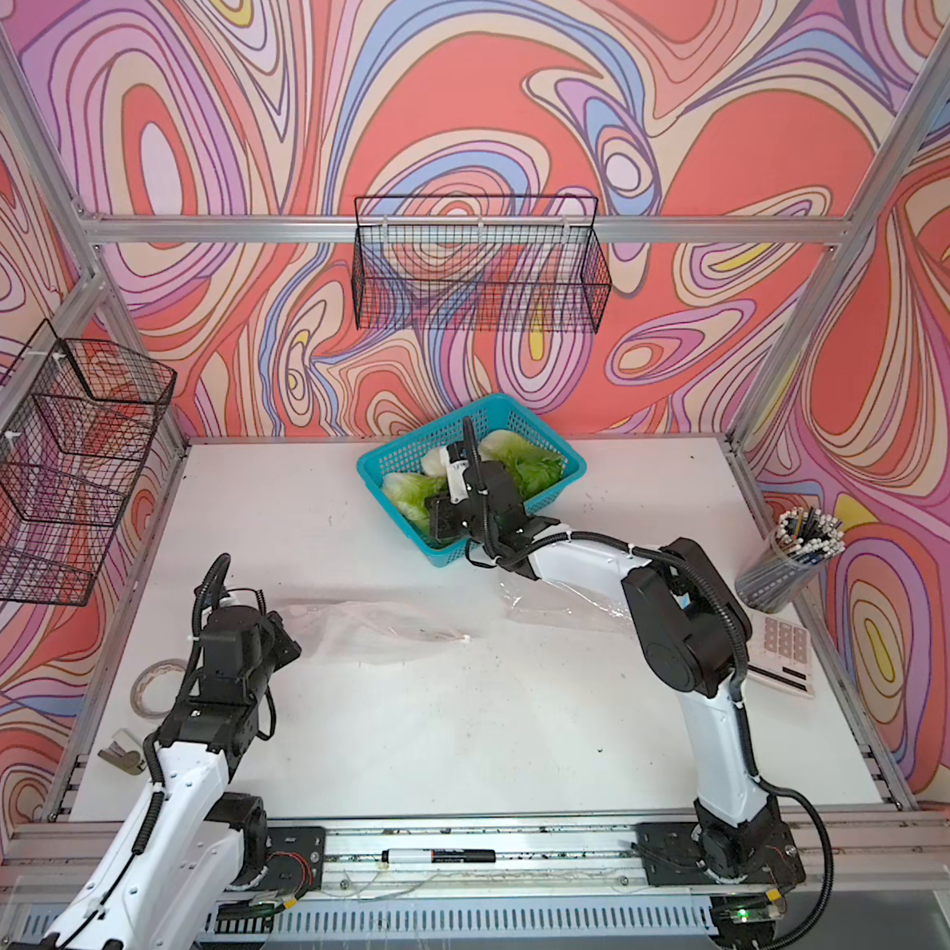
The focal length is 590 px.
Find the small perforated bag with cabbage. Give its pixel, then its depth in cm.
(369, 631), 75.6 cm
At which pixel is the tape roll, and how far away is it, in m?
(151, 668), 0.887 m
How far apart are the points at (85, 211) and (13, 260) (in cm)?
15.9
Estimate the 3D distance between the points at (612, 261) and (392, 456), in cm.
50.2
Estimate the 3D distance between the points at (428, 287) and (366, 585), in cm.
53.1
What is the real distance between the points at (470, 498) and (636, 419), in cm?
59.7
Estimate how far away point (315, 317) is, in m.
1.05
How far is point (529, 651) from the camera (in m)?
0.93
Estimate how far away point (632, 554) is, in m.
0.61
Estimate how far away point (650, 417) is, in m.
1.24
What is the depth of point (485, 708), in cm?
87.7
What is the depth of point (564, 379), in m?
1.16
